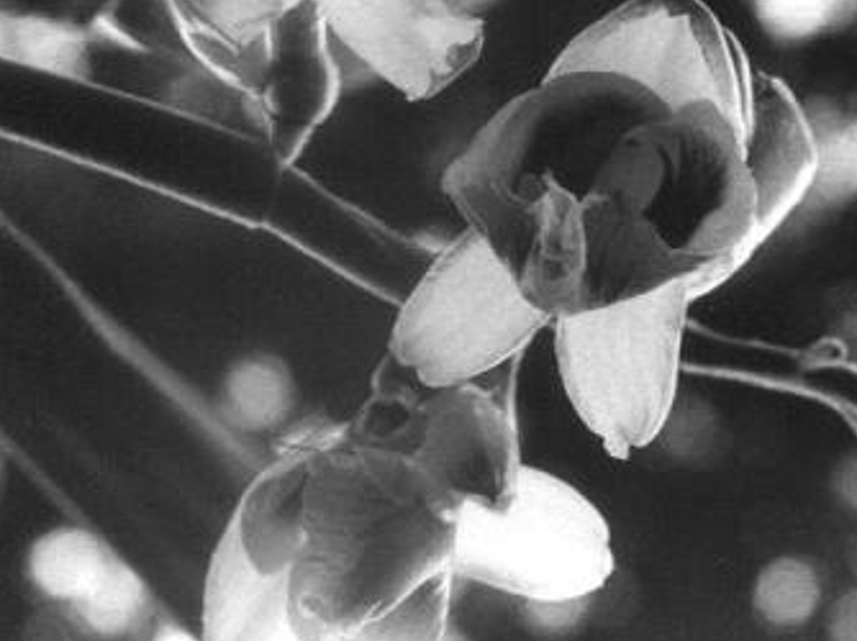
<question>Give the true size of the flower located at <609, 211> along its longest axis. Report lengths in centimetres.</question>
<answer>4.3cm</answer>
